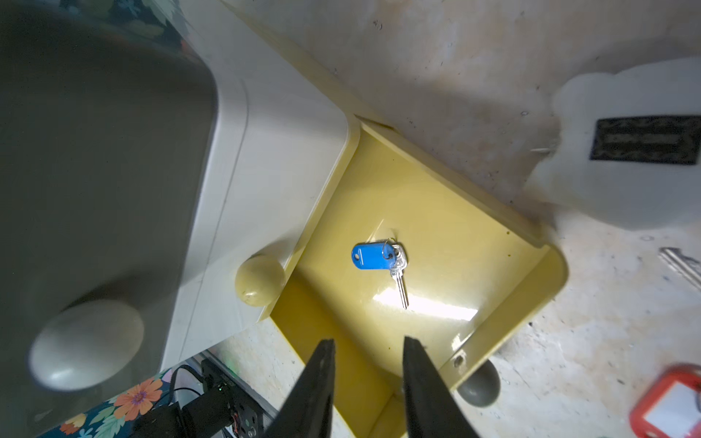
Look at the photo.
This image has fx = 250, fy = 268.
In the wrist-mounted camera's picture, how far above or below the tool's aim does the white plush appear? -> I'd say 0.063 m up.
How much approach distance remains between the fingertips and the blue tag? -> About 0.124 m, forward only.
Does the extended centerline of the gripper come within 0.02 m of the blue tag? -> no
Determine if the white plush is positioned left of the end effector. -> no
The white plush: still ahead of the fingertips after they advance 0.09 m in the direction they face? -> no
